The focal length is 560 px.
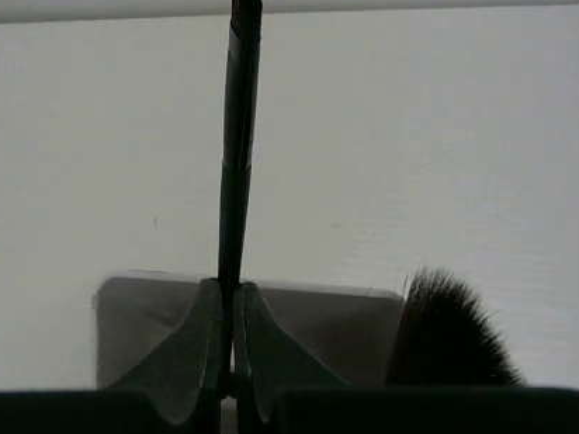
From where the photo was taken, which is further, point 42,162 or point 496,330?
point 42,162

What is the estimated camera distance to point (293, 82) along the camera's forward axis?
333mm

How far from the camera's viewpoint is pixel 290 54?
339mm

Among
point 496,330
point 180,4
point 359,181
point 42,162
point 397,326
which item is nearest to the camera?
point 397,326

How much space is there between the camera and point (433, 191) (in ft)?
0.999

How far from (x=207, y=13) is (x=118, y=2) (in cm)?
5.9

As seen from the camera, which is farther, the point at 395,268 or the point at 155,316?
the point at 395,268

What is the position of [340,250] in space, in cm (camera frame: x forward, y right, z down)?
(29.8, 2.7, 1.8)

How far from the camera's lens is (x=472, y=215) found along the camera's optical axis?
0.299 m

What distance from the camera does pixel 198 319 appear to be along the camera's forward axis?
0.370ft

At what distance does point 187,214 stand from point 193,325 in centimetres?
20.7

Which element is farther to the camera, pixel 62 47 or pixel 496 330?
pixel 62 47

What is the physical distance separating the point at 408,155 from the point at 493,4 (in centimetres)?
11.3

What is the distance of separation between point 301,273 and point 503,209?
0.362 ft

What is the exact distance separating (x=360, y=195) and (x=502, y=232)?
2.93 inches

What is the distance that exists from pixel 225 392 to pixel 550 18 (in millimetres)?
323

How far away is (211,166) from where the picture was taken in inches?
12.57

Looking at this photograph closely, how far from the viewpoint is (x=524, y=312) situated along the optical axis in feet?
0.922

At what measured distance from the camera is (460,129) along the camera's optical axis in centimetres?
31.5

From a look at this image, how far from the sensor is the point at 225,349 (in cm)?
9.8

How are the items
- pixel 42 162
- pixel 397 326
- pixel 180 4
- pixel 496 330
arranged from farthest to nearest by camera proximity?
pixel 180 4 > pixel 42 162 > pixel 496 330 > pixel 397 326

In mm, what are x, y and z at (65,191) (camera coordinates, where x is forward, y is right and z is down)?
(323, -135, -15)

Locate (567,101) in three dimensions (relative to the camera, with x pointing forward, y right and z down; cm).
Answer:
(31.5, 15.1, -6.3)
